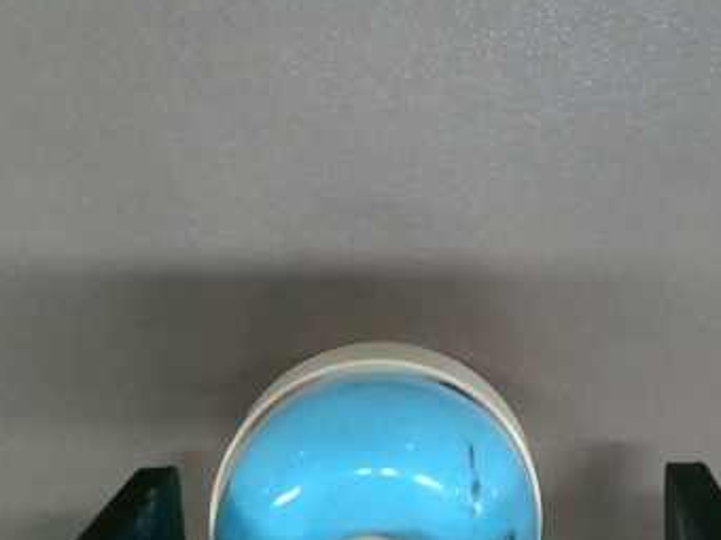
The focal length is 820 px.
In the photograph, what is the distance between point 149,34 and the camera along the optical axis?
0.166m

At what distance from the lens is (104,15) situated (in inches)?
6.54

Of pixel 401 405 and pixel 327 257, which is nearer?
pixel 401 405

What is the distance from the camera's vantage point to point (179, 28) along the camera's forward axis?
0.543 ft

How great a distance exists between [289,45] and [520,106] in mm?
48

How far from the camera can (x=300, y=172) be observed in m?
0.168

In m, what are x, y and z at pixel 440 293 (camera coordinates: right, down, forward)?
(0.016, 0.005, 0.169)

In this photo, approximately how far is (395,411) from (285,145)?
59 mm

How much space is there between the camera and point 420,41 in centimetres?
16.2

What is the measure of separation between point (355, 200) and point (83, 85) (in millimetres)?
58

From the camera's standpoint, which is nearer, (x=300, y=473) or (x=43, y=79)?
(x=300, y=473)

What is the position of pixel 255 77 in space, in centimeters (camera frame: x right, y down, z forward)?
(-2.1, -3.9, 16.6)

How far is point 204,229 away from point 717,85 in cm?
10.9

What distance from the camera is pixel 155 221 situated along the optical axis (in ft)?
0.562

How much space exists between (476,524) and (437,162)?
0.069 meters

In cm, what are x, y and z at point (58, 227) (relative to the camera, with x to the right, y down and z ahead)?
(-6.0, -0.9, 17.3)

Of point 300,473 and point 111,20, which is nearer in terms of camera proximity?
point 300,473

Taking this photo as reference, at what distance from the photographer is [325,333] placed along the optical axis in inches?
6.77

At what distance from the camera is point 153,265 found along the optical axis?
17.3 centimetres

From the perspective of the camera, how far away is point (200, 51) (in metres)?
0.166
